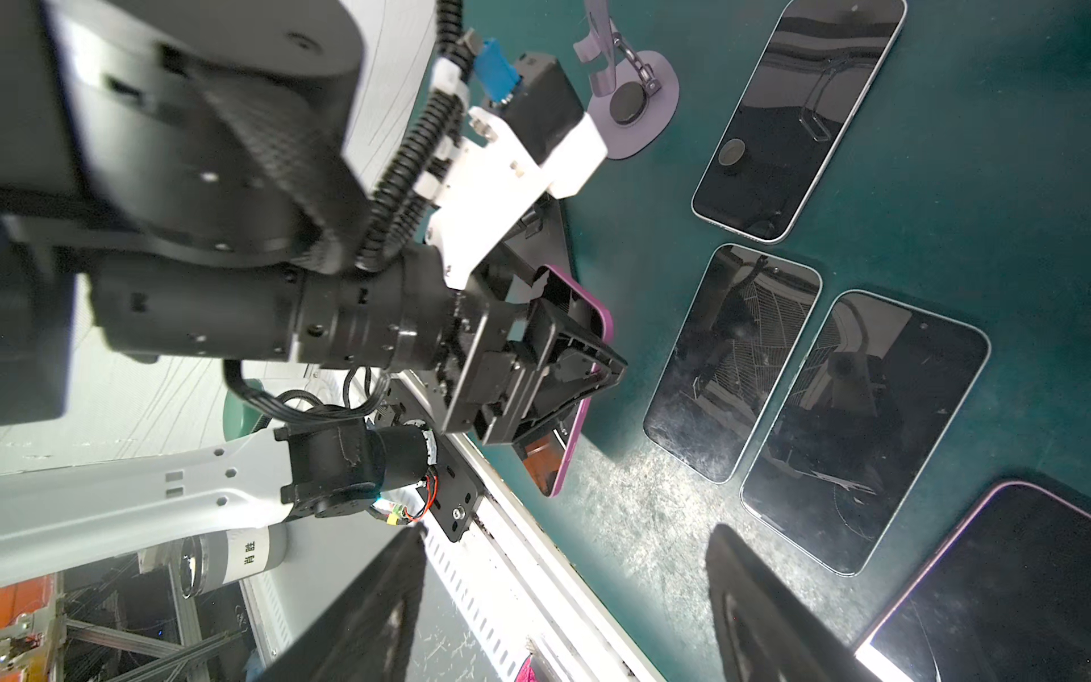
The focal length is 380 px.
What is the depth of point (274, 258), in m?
0.11
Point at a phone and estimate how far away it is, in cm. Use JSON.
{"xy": [831, 41], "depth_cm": 24.6}
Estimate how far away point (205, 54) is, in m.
0.07
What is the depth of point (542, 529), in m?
0.35
